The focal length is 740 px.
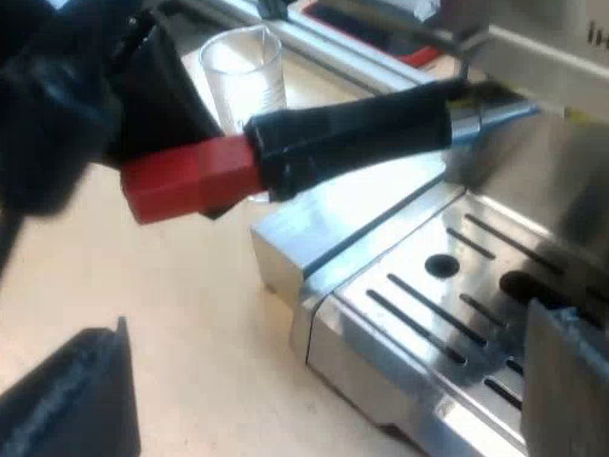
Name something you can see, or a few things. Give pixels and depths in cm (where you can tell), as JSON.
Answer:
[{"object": "table", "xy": [206, 330], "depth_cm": 45.6}, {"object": "drip tray", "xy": [459, 307], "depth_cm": 37.3}, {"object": "handle", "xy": [351, 131], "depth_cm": 29.0}, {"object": "measuring glass", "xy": [245, 70]}]

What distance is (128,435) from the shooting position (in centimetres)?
10.7

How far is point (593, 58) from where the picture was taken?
190mm

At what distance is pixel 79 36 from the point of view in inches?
8.74

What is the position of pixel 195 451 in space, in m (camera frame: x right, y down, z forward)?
(-0.058, 0.118, 0.397)

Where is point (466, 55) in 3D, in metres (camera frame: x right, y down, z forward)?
(0.050, -0.053, 0.225)

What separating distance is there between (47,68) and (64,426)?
0.140m

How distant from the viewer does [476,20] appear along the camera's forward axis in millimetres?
214

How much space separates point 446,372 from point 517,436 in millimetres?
44

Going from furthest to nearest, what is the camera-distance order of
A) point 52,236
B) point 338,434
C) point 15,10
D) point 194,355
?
point 52,236, point 194,355, point 338,434, point 15,10

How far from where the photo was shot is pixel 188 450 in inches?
15.68

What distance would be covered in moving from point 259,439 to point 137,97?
214 millimetres

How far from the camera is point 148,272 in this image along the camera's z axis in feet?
1.636

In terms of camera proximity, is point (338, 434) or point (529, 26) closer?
point (529, 26)

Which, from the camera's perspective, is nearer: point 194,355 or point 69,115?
point 69,115

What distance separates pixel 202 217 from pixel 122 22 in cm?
29.1

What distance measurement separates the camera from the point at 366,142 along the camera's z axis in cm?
29.3

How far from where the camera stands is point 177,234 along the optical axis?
0.522 m
